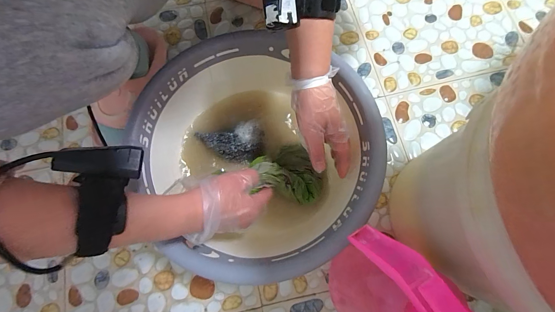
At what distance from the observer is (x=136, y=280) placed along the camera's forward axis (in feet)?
1.383

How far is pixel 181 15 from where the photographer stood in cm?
55.2

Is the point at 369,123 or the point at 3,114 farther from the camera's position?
the point at 369,123

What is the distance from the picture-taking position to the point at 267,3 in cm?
24.8

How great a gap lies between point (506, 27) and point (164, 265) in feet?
2.525

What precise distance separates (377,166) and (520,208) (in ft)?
0.637

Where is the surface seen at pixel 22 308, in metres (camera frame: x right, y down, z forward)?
(-0.392, 0.235, 0.406)

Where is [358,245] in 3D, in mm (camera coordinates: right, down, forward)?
(79, 87, 257)

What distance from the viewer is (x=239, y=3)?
55.7 centimetres

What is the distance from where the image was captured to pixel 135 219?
0.799 feet

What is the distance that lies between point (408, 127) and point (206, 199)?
0.382m

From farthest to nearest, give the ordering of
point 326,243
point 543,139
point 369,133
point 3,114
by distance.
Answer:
point 369,133, point 326,243, point 3,114, point 543,139

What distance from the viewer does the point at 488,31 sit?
516 millimetres

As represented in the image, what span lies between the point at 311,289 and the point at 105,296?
0.325 metres

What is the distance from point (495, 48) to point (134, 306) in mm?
784

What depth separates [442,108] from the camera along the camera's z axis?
482mm

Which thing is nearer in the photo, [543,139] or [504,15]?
[543,139]

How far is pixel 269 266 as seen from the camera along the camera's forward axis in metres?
0.320

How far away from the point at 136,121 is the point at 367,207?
33.4cm

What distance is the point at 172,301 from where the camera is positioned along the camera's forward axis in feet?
1.352

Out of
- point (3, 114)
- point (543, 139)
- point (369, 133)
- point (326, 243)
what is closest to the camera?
point (543, 139)

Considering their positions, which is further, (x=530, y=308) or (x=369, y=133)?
(x=369, y=133)

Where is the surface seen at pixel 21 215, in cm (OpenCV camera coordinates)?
(-19.3, 4.4, 19.9)
